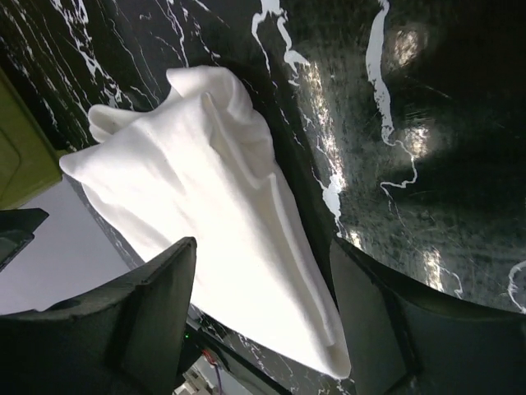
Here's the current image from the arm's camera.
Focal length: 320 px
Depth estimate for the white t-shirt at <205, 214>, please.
That's 0.202 m.
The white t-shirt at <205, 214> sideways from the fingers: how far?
I'd say 0.036 m to the left.
